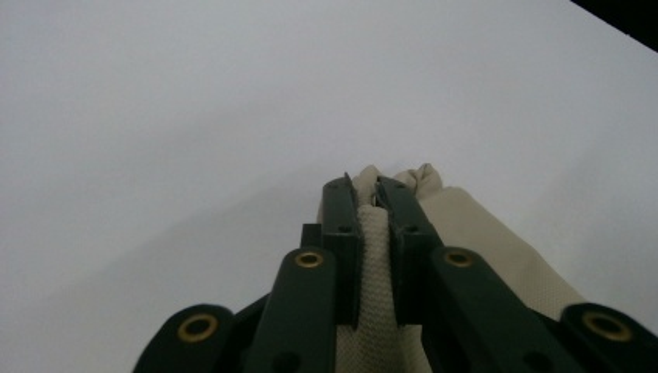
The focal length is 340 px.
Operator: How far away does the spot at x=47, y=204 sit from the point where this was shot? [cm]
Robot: 15.3
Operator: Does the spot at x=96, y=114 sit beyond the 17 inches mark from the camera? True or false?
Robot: False.
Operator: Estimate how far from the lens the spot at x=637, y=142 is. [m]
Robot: 0.264
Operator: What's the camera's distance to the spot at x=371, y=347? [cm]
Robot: 8.3
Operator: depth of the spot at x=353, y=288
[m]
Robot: 0.082
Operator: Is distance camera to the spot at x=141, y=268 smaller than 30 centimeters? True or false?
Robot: True.
